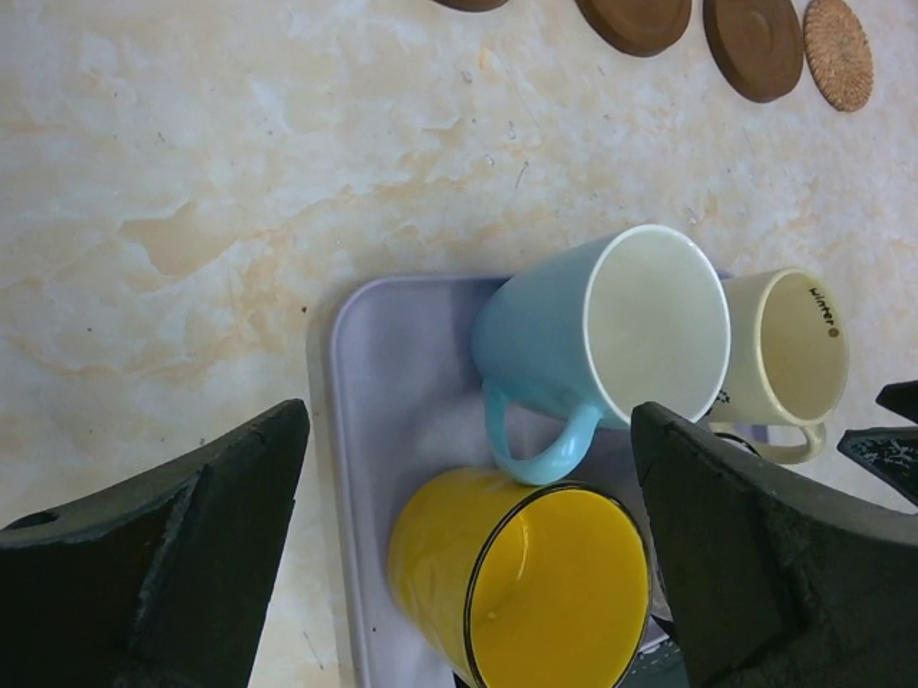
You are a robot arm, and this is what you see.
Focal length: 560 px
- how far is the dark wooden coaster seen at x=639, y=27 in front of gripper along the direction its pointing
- 12.4 inches
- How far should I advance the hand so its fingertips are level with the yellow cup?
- 0.3 inches
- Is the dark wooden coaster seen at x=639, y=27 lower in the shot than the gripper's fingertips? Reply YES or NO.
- NO
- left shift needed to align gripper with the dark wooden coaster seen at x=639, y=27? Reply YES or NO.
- NO
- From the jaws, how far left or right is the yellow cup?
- Right 1.0 inches
